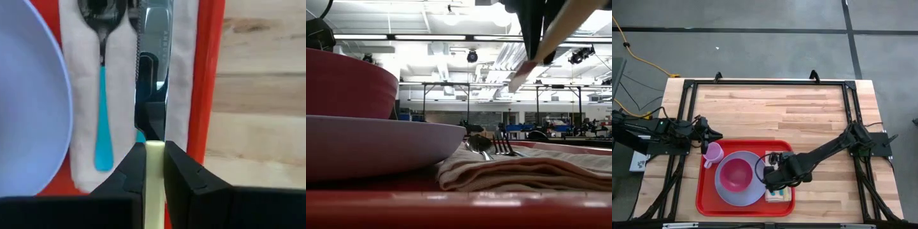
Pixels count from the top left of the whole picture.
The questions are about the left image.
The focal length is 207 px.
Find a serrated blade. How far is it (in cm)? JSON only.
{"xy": [152, 51], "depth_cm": 9.4}
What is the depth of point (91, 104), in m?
0.21
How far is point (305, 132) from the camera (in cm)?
21.0
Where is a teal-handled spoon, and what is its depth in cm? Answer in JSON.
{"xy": [101, 95], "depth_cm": 20.6}
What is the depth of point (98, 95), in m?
0.21
